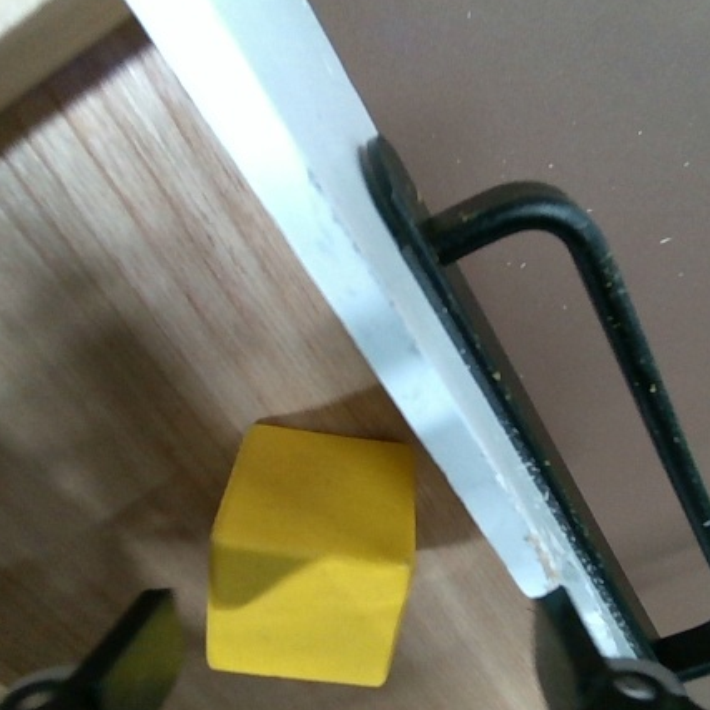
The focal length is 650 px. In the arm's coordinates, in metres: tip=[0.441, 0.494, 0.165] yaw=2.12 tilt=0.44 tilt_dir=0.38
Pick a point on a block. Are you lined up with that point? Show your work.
Block: pixel (315, 529)
Spot straight below the gripper: (355, 600)
Offset right in the picture ≈ -0.010 m
Offset up in the picture ≈ 0.020 m
Picture right, in the arm's axes = (cos(yaw), sin(yaw)) = (cos(2.12), sin(2.12)) = (-0.522, 0.853)
Picture up, in the arm's axes = (-sin(yaw), cos(yaw)) = (-0.853, -0.522)
Move = offset right × picture right + offset up × picture up = -0.010 × (-0.522, 0.853) + 0.020 × (-0.853, -0.522) = (-0.012, -0.019) m
Goal = tip + move = (0.441, 0.494) + (-0.012, -0.019) = (0.429, 0.475) m
Distance to move = √((-0.012)² + (-0.019)²) = 0.022 m
Lined up (within 0.02 m)? 0.022 ≥ 0.02, so no
